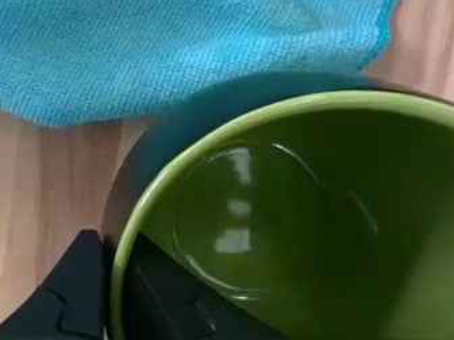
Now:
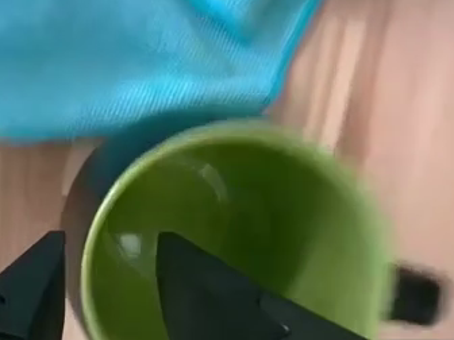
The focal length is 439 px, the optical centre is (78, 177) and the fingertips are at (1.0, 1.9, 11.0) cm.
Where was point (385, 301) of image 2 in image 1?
out of view
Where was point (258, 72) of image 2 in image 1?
[355, 18]
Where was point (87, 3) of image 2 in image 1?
out of view
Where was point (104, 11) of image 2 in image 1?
out of view
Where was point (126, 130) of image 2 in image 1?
[188, 103]
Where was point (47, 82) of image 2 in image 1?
[89, 52]
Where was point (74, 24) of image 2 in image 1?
out of view
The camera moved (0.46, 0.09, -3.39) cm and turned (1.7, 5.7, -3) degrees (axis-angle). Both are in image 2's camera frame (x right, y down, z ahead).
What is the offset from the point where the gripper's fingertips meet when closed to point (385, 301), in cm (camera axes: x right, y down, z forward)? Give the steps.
Same point in image 1: out of view, so can't triangulate
Depth ≈ 12.6 cm
Right of the camera = (x - centre x) · depth / focal length = (385 - 78) · 12.6 / 439 = 8.8 cm
Down from the camera = (y - centre y) · depth / focal length = (301 - 177) · 12.6 / 439 = 3.6 cm
From the fingertips = (right, down, depth) - fingertips = (8.8, 3.6, 12.6) - (1.0, 1.9, 11.0) = (7.8, 1.7, 1.6) cm
Would closing now pinch that exact spot? no
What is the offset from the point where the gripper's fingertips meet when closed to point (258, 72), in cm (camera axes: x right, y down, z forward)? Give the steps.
Same point in image 1: (355, 18)
Lens distortion: small
Corrected for the turn = (355, 18) rotated by (-1.7, -5.7, 3) degrees = (302, 53)
Shift in x = 302 - 258 = 44 px
Pixels from centre = 302 - 78 = 224 px
Depth = (focal length · move right - pixels from centre · move ahead) / shift = (439 · 0.46 - 224 · (-3.39)) / 44 = (201.94 - (-759.36)) / 44 = 961.3 / 44 = 21.8 cm
Right of the camera = (x - centre x) · depth / focal length = (258 - 78) · 21.8 / 439 = 8.9 cm
Down from the camera = (y - centre y) · depth / focal length = (72 - 177) · 21.8 / 439 = -5.2 cm
From the fingertips = (right, down, depth) - fingertips = (8.9, -5.2, 21.8) - (1.0, 1.9, 11.0) = (7.9, -7.1, 10.8) cm
Would closing now pinch that exact spot? no
